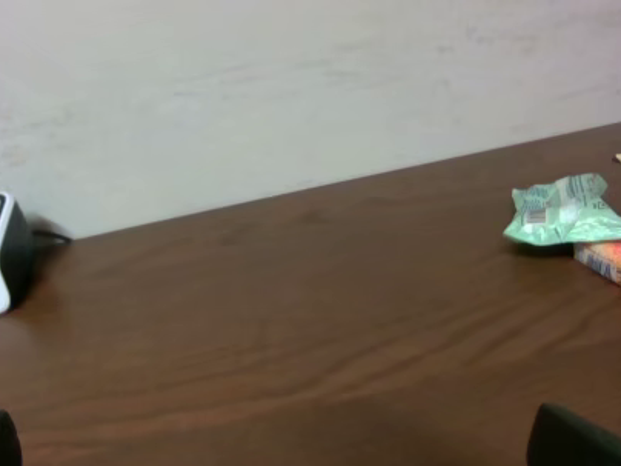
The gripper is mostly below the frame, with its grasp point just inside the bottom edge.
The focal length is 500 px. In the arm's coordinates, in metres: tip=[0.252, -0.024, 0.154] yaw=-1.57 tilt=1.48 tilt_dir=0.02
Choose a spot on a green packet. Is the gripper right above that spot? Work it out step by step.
Green packet: pixel (567, 209)
Spot straight below the gripper: below the image
Error right in the image ≈ 0.222 m
Error up in the image ≈ 0.313 m
Image right, in the arm's axes = (cos(yaw), sin(yaw)) = (cos(-1.57), sin(-1.57)) = (0.001, -1.000)
Image up, in the arm's axes = (-sin(yaw), cos(yaw)) = (1.000, 0.001)
Move = error right × image right + error up × image up = 0.222 × (0.001, -1.000) + 0.313 × (1.000, 0.001) = (0.313, -0.222) m
New position = tip + move = (0.252, -0.024) + (0.313, -0.222) = (0.565, -0.246) m
Length of the move = √(0.313² + (-0.222)²) = 0.384 m
Lined up (within 0.02 m)? 0.384 ≥ 0.02, so no
